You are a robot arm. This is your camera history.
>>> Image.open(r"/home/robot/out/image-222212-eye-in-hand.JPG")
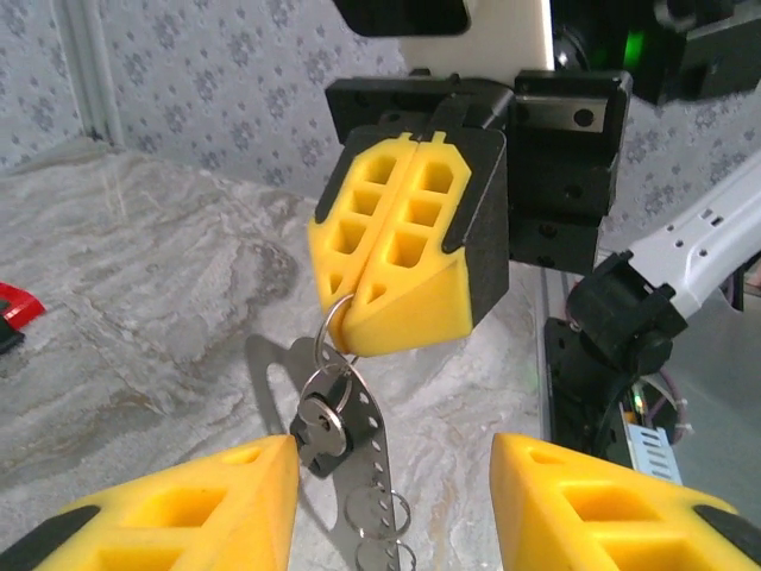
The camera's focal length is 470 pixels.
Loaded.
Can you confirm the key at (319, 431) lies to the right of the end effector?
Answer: no
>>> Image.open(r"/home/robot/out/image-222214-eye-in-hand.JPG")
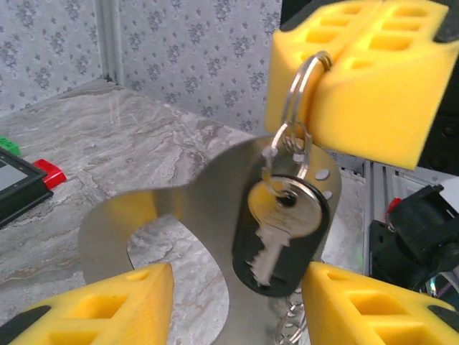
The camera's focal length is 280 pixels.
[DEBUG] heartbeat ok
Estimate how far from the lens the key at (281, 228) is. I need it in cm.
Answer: It's roughly 8.5 centimetres from the lens.
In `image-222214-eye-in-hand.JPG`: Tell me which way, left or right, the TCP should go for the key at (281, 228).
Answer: I'd say right.
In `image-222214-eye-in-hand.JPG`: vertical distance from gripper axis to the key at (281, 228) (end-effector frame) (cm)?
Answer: 2.0 centimetres up relative to the gripper axis.
